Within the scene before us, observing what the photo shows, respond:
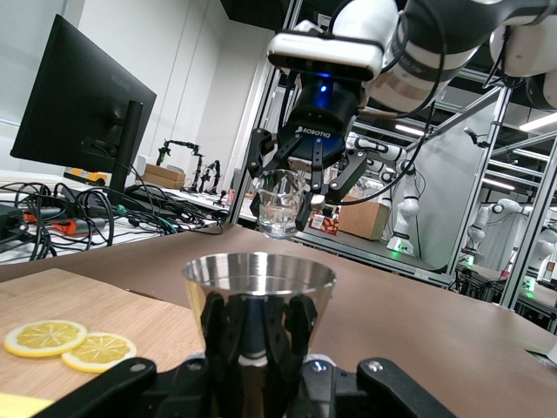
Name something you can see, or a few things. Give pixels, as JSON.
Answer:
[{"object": "metal cup", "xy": [259, 292]}]

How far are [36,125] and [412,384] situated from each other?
882 mm

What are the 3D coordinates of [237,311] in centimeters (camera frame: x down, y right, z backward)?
(2.7, -1.2, -9.2)

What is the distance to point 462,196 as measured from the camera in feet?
7.081

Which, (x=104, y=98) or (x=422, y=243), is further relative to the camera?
(x=422, y=243)

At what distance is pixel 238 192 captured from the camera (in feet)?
4.736

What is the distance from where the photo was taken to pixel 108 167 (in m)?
1.044

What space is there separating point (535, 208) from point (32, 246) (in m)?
1.576

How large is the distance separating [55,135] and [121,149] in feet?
0.661

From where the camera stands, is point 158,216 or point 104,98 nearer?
point 104,98

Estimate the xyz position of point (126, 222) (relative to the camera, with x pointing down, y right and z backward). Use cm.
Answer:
(2.7, -43.0, -93.1)

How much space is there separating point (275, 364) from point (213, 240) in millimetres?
918

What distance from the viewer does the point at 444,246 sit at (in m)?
2.204

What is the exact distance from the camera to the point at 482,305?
1.231 m

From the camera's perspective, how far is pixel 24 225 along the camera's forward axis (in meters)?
0.544

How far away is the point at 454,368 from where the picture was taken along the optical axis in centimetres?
54.2

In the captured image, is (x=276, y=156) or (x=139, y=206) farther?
(x=139, y=206)

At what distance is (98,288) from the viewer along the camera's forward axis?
0.418m
